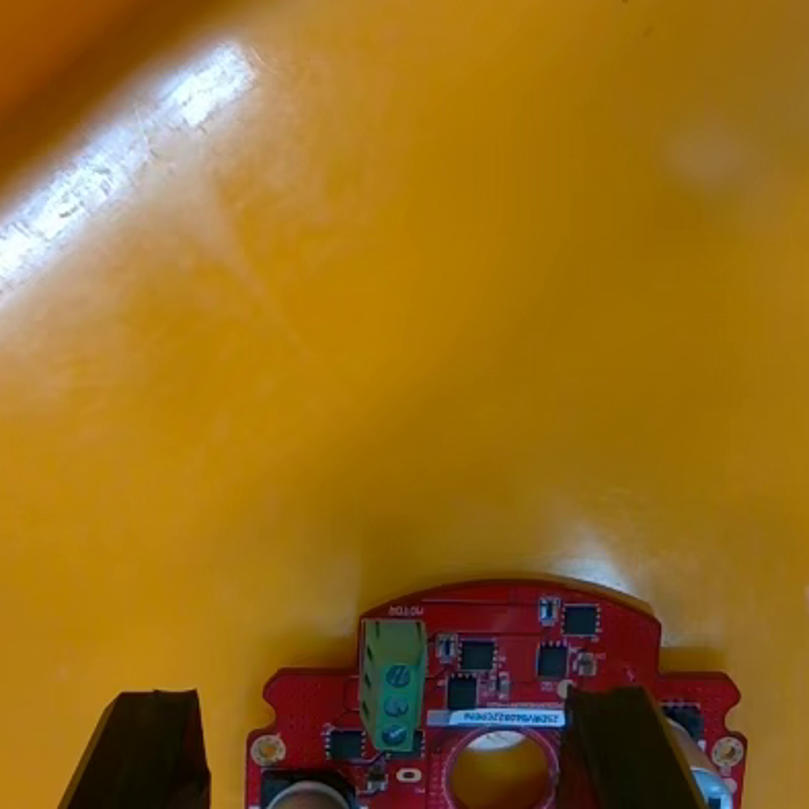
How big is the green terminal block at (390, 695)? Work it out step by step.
Real span ≈ 2.1 cm
Edge pixels: (388, 750), (395, 621)
Apparent span = √((395 - 388)² + (750 - 621)²) = 129 px
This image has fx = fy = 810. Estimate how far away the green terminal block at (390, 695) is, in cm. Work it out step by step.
Depth = focal length × real span / apparent span = 810 × 2.1 / 129 = 13.2 cm
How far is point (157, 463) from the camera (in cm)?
13.2
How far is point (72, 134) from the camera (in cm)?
11.8
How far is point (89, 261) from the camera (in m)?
0.123
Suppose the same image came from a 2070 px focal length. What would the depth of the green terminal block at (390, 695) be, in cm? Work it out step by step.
Depth = focal length × real span / apparent span = 2070 × 2.1 / 129 = 33.7 cm
